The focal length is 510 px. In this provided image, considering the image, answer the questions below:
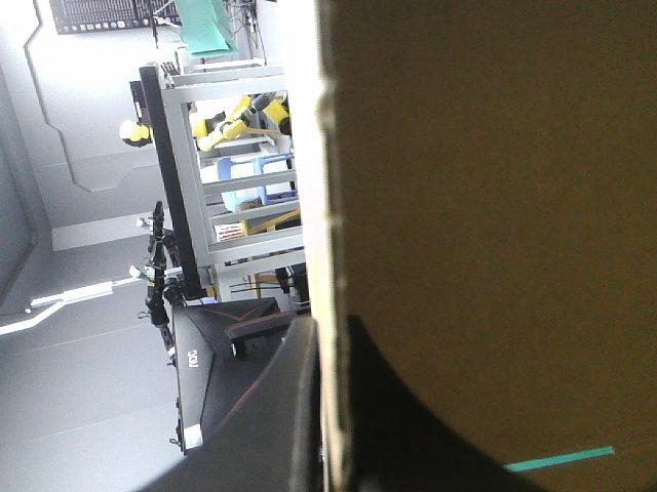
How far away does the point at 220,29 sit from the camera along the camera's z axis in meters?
3.49

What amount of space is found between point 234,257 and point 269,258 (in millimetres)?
200

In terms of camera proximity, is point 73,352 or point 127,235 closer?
point 73,352

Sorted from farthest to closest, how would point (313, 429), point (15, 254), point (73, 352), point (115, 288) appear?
point (15, 254) > point (73, 352) > point (115, 288) > point (313, 429)

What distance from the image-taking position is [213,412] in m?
1.39

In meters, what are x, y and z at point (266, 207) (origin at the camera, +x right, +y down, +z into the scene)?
(-0.381, -0.086, 3.310)

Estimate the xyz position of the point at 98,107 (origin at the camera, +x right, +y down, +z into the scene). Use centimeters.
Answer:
(-224.1, -112.7, 506.4)

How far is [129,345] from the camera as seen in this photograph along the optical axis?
361.4cm

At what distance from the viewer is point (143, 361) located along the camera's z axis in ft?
11.43

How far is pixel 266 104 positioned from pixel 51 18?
8.674ft

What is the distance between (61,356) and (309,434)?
4.04 meters

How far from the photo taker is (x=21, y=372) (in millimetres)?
3448

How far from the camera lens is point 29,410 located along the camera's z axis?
3.17 m

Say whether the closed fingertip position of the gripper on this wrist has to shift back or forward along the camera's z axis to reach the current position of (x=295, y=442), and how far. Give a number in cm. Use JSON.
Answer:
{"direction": "back", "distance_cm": 5.1}

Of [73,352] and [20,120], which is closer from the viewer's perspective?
[73,352]

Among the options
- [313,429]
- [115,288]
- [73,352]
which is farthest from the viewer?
[73,352]

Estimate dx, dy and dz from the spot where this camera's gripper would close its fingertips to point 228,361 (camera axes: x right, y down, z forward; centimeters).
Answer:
(-29.5, 39.9, 143.4)

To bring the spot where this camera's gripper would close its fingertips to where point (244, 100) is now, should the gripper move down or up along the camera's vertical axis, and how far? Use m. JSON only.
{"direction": "up", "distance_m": 0.850}

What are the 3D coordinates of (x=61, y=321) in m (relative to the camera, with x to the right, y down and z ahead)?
(-1.986, 0.762, 3.864)

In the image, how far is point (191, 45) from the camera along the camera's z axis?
3.52 m

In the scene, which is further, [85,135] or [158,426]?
[85,135]

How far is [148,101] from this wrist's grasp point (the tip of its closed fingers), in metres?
1.62

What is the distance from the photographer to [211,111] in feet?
11.53

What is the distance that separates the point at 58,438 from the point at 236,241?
1983mm

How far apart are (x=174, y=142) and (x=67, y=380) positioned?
8.045ft

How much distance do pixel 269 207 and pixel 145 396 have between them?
1.43 metres

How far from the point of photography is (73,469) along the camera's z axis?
281.3cm
